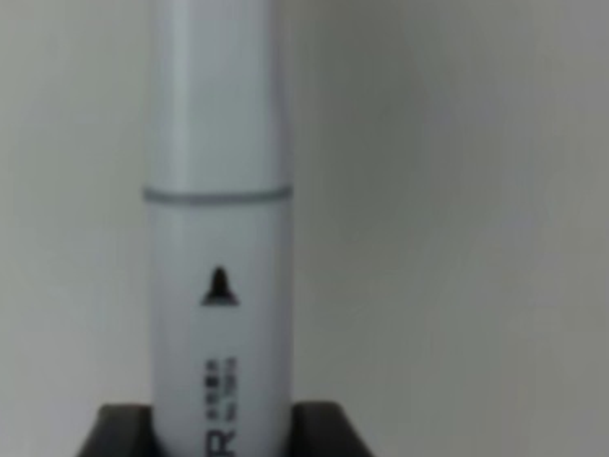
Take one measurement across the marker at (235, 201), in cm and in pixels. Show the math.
True span: about 1.4 cm
Edge pixels: (148, 201), (289, 201)
Apparent span = 289 - 148 = 141 px
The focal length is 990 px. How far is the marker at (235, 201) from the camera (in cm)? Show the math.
Depth = focal length * true span / apparent span = 990 * 1.4 / 141 = 9.8 cm
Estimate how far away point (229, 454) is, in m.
0.103
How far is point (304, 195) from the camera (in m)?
0.164
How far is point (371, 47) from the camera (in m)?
0.154
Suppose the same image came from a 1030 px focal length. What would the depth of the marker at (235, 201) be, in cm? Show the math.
Depth = focal length * true span / apparent span = 1030 * 1.4 / 141 = 10.2 cm
